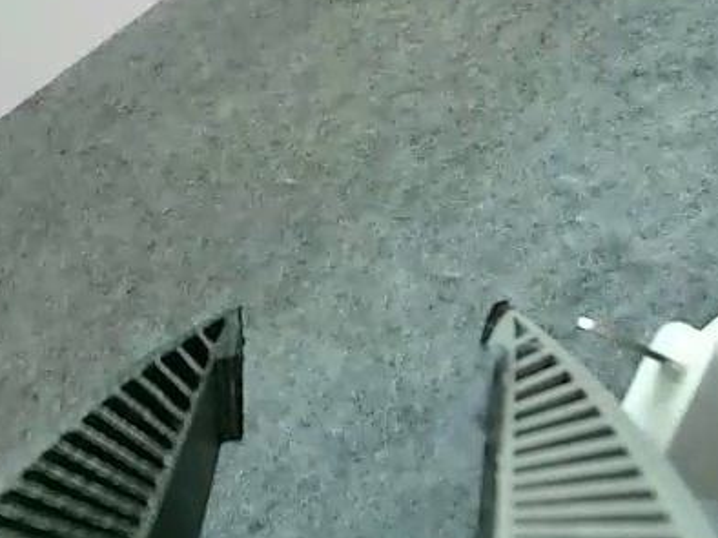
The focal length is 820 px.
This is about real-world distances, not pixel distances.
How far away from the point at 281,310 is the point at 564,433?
0.21 meters

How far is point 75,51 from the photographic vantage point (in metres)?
0.44

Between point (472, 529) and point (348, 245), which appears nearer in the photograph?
point (472, 529)

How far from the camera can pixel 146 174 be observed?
1.216ft

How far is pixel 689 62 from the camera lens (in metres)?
0.29

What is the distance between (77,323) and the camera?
33.7 cm

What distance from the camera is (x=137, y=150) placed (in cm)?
38.2

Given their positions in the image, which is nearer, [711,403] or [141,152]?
[711,403]

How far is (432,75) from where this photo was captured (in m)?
0.34

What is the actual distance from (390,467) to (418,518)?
0.02 metres

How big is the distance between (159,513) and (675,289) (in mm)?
200

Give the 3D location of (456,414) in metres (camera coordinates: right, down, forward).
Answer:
(0.029, 0.044, 0.258)

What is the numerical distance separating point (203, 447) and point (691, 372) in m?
0.07

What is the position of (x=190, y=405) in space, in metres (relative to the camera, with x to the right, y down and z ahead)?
(-0.022, 0.018, 0.108)

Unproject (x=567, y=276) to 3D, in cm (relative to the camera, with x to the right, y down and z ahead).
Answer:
(6.5, 0.2, 26.9)

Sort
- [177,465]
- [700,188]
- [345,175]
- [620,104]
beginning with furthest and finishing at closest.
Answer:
[345,175] → [620,104] → [700,188] → [177,465]

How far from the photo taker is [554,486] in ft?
0.30

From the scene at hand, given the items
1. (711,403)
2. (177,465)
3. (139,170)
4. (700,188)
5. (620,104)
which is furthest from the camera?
(139,170)

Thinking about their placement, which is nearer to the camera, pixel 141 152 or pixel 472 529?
pixel 472 529

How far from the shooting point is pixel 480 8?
34.9cm

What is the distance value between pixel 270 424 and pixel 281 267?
6.2 centimetres

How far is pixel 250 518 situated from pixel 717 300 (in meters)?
0.15

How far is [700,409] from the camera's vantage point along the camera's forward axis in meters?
0.12
